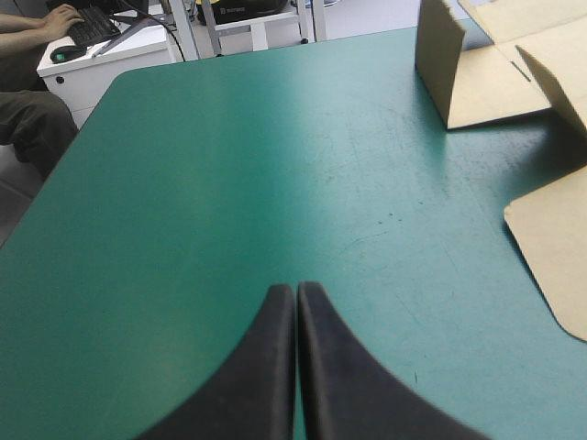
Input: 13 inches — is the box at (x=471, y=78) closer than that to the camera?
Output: no
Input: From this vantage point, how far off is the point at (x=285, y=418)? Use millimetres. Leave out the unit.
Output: 65
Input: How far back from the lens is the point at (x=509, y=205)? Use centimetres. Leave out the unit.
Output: 32.5
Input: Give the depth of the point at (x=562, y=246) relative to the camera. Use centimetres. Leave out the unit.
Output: 28.9
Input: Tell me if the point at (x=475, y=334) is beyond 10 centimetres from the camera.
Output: yes
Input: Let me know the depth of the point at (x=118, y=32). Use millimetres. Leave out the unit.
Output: 1293
